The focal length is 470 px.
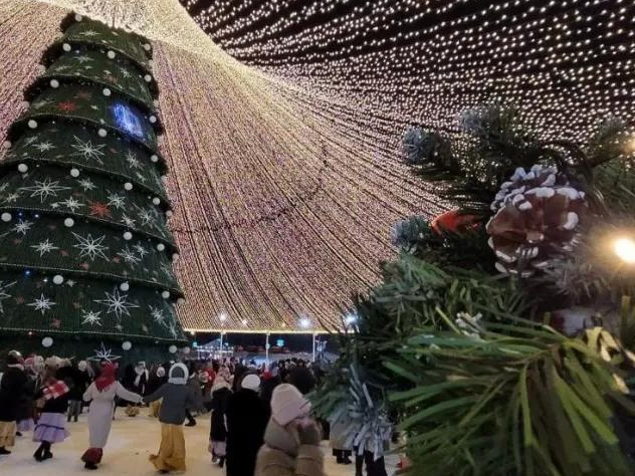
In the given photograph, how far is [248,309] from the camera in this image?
1836cm

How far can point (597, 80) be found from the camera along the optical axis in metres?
5.14

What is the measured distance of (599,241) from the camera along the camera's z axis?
0.69m

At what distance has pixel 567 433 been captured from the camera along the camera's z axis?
0.38 meters

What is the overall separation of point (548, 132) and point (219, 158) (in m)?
12.3

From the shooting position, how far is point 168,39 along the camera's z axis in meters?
6.75

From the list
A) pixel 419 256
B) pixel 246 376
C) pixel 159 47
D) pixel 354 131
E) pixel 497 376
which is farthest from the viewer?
pixel 159 47

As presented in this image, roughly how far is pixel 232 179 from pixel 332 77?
7.13 m

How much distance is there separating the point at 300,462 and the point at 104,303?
7.23m

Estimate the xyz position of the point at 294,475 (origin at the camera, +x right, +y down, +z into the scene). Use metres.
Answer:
(-0.12, 1.18, 2.32)

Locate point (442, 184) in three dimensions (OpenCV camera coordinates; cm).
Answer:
(26, -11, 104)

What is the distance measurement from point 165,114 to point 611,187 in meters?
14.0

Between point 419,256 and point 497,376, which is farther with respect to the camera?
point 419,256

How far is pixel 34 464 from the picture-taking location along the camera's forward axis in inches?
191

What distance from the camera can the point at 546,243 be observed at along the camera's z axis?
2.31ft

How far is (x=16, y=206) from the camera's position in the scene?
27.3 ft

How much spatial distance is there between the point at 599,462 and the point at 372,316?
0.43 m

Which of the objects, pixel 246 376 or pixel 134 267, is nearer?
pixel 246 376

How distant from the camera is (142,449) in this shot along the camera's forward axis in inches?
233

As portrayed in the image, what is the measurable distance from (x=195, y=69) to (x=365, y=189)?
15.1 feet

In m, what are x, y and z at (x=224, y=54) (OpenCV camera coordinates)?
(-1.50, -2.93, 7.44)

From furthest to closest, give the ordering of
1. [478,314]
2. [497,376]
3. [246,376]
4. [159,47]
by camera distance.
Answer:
[159,47]
[246,376]
[478,314]
[497,376]

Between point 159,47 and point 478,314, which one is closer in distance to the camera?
point 478,314
